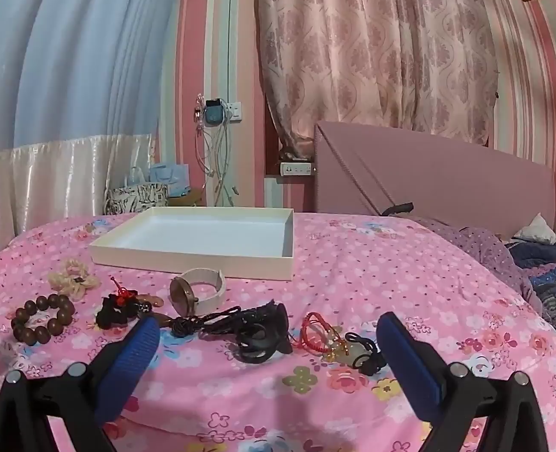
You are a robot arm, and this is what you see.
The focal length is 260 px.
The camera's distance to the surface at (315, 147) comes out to 112.1 centimeters.
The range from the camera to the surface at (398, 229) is 54.4 centimeters.
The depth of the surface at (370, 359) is 19.3 centimeters.
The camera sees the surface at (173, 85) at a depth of 110.6 centimeters.
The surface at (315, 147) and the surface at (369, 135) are 27.4 centimeters apart.
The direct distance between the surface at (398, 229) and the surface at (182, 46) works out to 127.6 centimeters.
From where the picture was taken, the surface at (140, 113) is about 106.7 centimeters away.
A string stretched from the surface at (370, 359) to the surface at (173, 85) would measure 136.0 centimeters.
